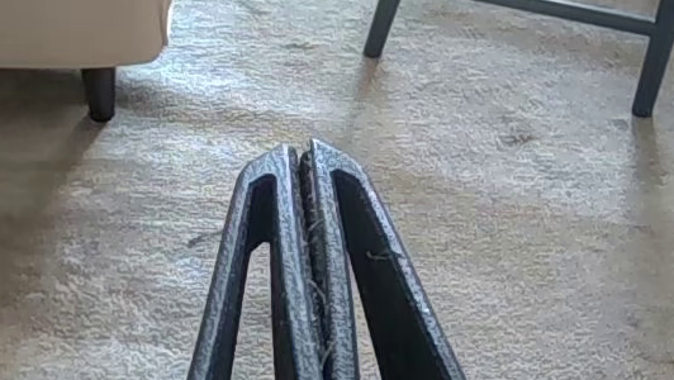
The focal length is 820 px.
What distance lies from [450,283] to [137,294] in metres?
0.349

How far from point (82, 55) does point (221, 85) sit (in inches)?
9.93

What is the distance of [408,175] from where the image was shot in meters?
1.039

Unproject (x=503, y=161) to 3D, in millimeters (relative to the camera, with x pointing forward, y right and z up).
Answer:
(1072, 206, 35)

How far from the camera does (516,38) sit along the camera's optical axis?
4.083 feet

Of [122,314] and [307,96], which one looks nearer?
[122,314]

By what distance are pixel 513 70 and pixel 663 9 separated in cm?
20.8

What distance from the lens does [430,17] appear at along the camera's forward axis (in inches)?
49.66

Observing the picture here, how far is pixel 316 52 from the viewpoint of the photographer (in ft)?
3.883

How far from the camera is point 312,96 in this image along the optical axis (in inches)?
44.14

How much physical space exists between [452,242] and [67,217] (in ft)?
1.490

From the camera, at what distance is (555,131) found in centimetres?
111.7

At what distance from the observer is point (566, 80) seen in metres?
1.191

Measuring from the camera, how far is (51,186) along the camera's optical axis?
3.179ft

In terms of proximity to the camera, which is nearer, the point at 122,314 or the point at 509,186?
the point at 122,314

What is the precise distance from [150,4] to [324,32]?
39.4 centimetres

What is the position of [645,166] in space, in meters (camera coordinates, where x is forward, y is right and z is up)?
(1.088, 0.384, 0.029)

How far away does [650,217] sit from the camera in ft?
3.386

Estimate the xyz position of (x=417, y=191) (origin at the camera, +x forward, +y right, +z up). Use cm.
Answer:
(102.4, 9.4, -0.3)

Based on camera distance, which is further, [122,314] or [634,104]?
[634,104]
